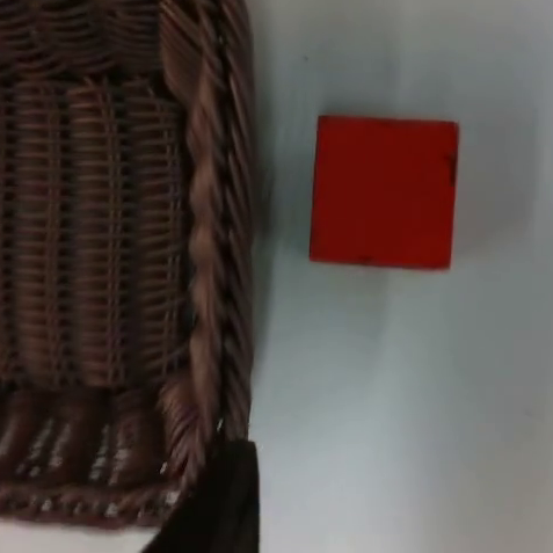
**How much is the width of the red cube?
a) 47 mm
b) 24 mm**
a

